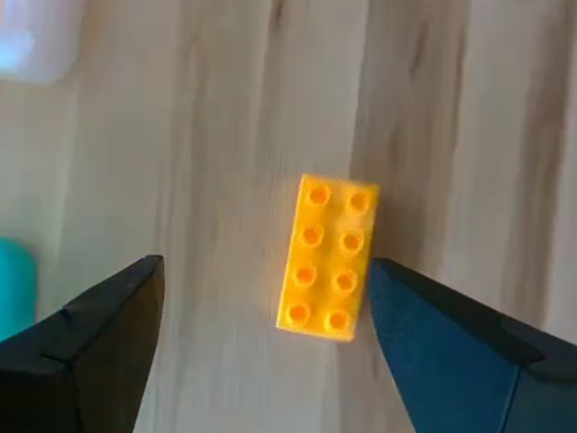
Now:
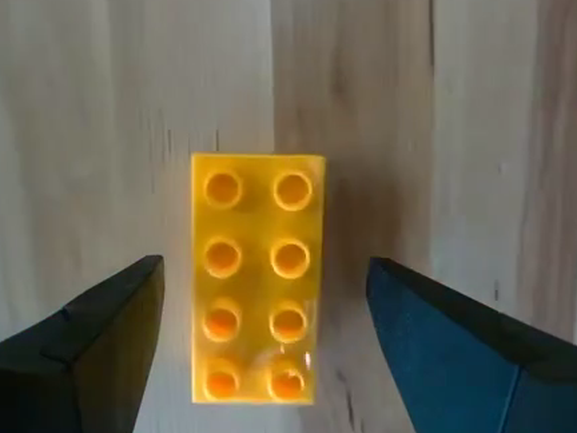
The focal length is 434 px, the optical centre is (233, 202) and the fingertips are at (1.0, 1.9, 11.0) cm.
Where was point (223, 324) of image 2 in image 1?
[305, 276]
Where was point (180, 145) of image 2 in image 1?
[292, 170]
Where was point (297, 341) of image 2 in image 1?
[348, 292]
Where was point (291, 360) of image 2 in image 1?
[343, 305]
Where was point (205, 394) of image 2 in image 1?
[286, 320]
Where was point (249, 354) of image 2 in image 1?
[319, 295]
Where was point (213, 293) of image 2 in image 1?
[305, 252]
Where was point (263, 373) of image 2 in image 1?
[324, 311]
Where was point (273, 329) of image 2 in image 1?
[335, 283]
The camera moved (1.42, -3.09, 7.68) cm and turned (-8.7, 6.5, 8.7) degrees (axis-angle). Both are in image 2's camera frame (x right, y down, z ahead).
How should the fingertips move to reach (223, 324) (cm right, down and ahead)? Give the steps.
Same point in image 1: (305, 276)
Lens distortion: small
Corrected for the turn = (305, 276) rotated by (8.7, -6.5, -8.7) degrees = (260, 201)
Disparity in y = 201 - 324 = -123 px
Pixels from centre = 201 - 202 = -1 px
Depth = (focal length · move down - pixels from centre · move ahead) / disparity = (434 · (-3.09) - (-1) · 7.68) / (-123) = (-1341.06 - (-7.68)) / (-123) = -1333.38 / (-123) = 10.8 cm
Right of the camera = (x - centre x) · depth / focal length = (223 - 233) · 10.8 / 434 = -0.2 cm
Down from the camera = (y - centre y) · depth / focal length = (324 - 202) · 10.8 / 434 = 3.0 cm
From the fingertips = (right, down, depth) - fingertips = (-0.2, 3.0, 10.8) - (1.0, 1.9, 11.0) = (-1.2, 1.1, -0.2) cm
Between the fingers? yes
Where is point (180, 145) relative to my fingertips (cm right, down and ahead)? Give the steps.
Same point in image 1: (292, 170)
Lens distortion: small
Corrected for the turn = (292, 170) rotated by (8.7, -6.5, -8.7) degrees = (233, 98)
Disparity in x = 233 - 180 = 53 px
Pixels from centre = 233 - 233 = 0 px
Depth = (focal length · move right - pixels from centre · move ahead) / disparity = (434 · 1.42 - 0 · 7.68) / 53 = (616.28 - 0) / 53 = 616.28 / 53 = 11.6 cm
Right of the camera = (x - centre x) · depth / focal length = (180 - 233) · 11.6 / 434 = -1.4 cm
Down from the camera = (y - centre y) · depth / focal length = (145 - 202) · 11.6 / 434 = -1.5 cm
From the fingertips = (right, down, depth) - fingertips = (-1.4, -1.5, 11.6) - (1.0, 1.9, 11.0) = (-2.4, -3.4, 0.6) cm
Between the fingers? no
